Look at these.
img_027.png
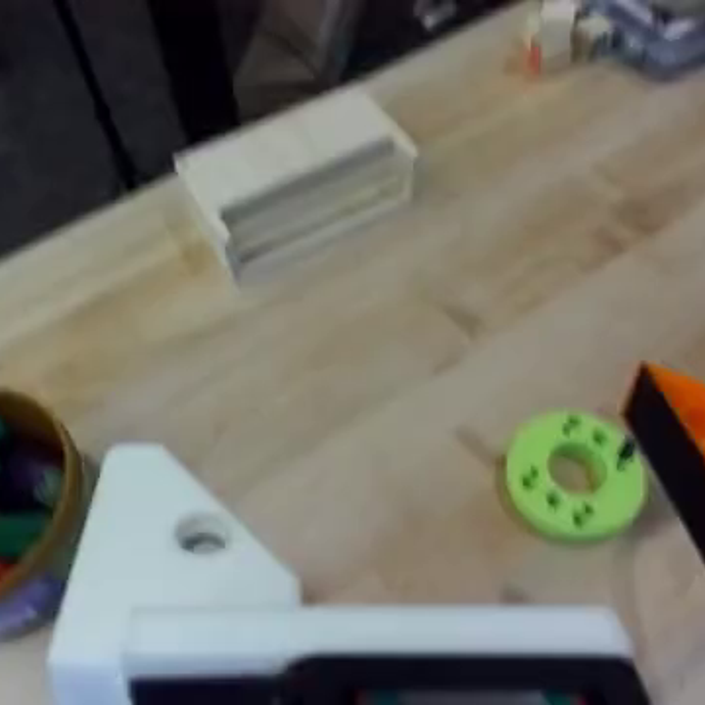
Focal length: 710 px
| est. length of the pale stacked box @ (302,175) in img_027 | 7.4 inches |
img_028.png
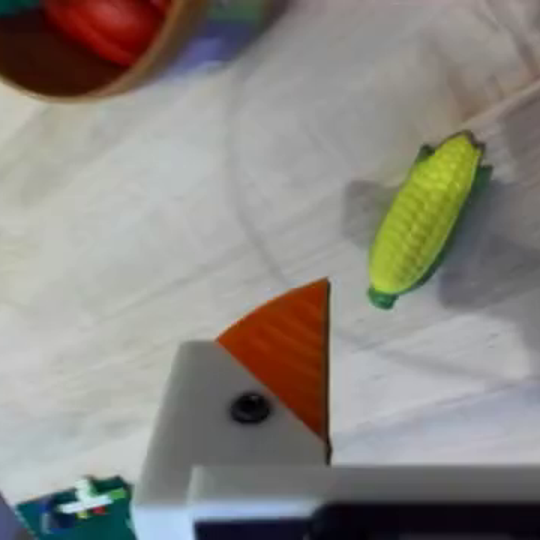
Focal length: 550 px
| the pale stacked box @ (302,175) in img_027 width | 4.7 inches |
